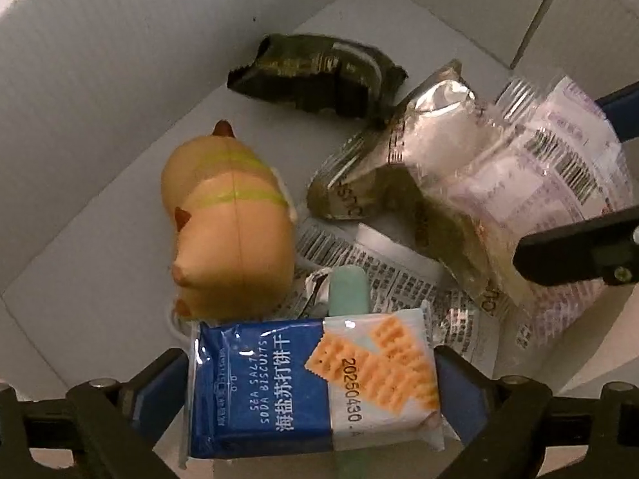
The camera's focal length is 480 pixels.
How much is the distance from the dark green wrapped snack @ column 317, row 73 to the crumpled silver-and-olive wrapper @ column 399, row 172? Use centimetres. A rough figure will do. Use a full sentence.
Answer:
From the dark green wrapped snack @ column 317, row 73 to the crumpled silver-and-olive wrapper @ column 399, row 172 it is 5 centimetres.
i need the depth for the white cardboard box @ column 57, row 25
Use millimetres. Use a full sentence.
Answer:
In this image, the depth of the white cardboard box @ column 57, row 25 is roughly 133 millimetres.
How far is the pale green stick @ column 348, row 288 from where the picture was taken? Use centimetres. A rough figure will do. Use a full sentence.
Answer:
The pale green stick @ column 348, row 288 is at a depth of 17 centimetres.
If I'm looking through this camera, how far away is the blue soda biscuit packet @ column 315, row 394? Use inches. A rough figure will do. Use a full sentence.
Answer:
From where the picture was taken, the blue soda biscuit packet @ column 315, row 394 is about 5 inches away.
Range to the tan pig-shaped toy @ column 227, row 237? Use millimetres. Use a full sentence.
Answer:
From the viewpoint of this photo, the tan pig-shaped toy @ column 227, row 237 is 152 millimetres away.
